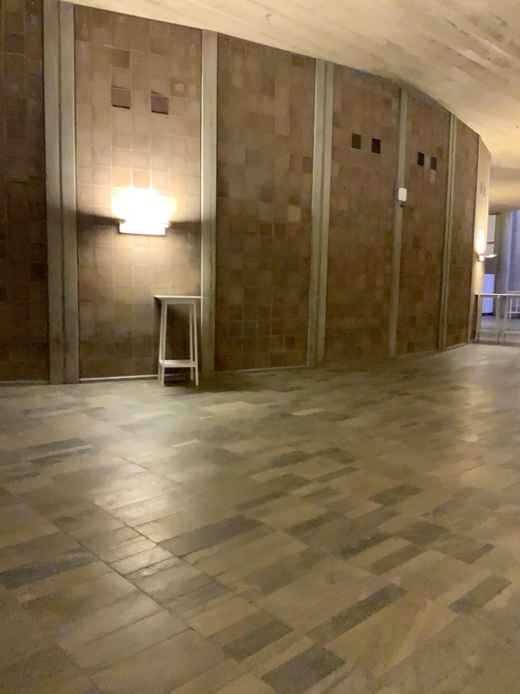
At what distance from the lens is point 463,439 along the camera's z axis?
498 cm

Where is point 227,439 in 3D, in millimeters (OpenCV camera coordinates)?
(-271, 859, 4973)

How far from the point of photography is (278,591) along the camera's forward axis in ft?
8.52

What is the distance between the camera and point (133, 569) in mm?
2771

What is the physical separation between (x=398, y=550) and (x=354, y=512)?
1.67ft

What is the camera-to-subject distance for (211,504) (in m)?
3.60

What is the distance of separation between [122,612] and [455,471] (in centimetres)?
270

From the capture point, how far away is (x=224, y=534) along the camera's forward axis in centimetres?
318

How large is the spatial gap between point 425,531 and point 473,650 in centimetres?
105

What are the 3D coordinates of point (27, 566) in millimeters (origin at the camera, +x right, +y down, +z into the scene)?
(-1119, 1096, 2785)

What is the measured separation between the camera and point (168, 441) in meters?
4.86

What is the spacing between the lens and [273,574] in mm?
2738

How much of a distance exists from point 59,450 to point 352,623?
2.97 m

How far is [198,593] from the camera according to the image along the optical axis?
257 centimetres

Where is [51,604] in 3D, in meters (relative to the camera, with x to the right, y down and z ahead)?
(-0.89, 1.13, 2.47)

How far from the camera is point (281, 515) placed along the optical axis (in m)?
3.45
